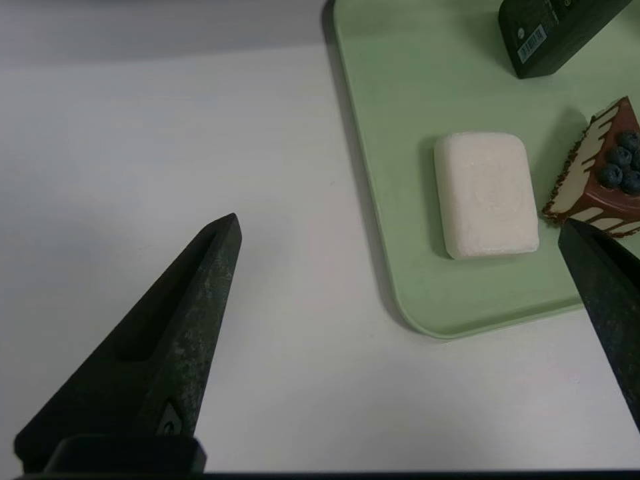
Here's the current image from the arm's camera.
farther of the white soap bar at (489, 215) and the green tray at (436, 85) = The green tray.
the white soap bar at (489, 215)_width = 0.063 metres.
